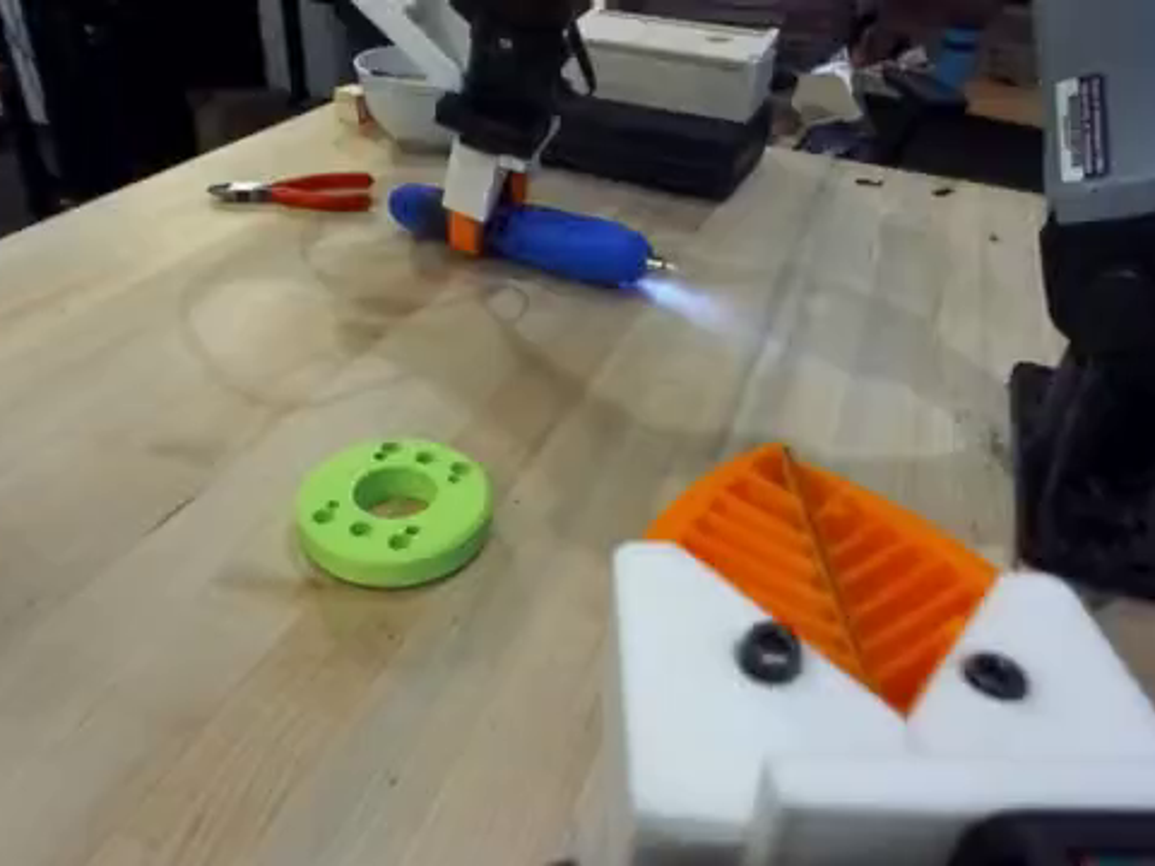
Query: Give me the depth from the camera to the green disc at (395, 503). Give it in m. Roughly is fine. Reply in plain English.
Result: The distance from the camera to the green disc at (395, 503) is 0.42 m.
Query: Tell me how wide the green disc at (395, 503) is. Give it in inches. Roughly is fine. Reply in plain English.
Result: Side to side, the width of the green disc at (395, 503) is about 3 in.
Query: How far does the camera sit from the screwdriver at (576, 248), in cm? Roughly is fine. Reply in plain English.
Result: The screwdriver at (576, 248) appears at a camera distance of 62 cm.
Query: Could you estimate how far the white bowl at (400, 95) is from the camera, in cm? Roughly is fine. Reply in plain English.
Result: The distance between the lens and the white bowl at (400, 95) is 80 cm.
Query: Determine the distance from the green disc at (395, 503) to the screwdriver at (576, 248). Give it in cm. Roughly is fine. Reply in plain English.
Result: The actual distance between the green disc at (395, 503) and the screwdriver at (576, 248) is close to 28 cm.
